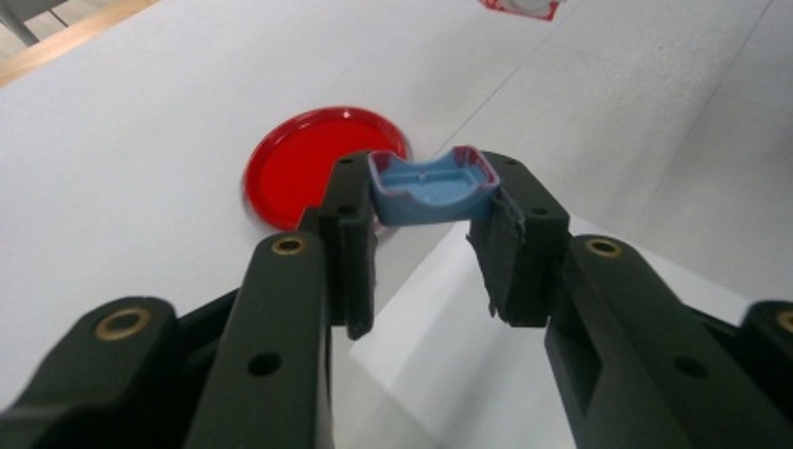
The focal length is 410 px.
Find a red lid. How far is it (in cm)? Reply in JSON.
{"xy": [328, 133], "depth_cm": 19.8}
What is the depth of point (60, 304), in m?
0.175
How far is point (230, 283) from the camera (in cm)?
17.2
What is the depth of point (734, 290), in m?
0.145
